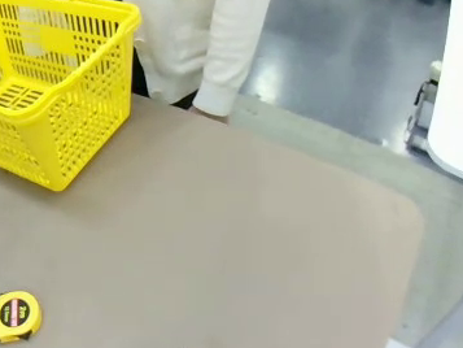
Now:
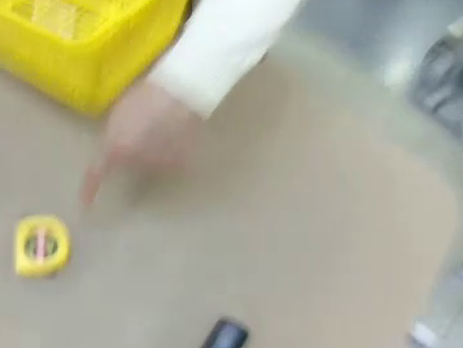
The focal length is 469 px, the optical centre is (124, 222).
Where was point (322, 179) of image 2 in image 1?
[274, 220]
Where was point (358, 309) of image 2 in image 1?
[327, 332]
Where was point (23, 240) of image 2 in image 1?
[0, 313]
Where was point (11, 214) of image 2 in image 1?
out of view
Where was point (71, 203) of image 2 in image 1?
[43, 276]
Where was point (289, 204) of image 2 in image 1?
[243, 248]
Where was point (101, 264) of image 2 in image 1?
[71, 325]
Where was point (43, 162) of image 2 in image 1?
[17, 246]
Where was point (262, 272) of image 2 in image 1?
[223, 312]
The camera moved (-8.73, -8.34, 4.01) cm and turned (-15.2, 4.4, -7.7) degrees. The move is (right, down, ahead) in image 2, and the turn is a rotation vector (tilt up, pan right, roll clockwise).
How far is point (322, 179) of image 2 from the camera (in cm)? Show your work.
In image 1: (274, 220)
Lens distortion: too large to triangulate
Depth by eye: about 54.9 cm
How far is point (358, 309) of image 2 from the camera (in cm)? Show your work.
In image 1: (327, 332)
Lens distortion: too large to triangulate
Depth by eye: about 49.1 cm
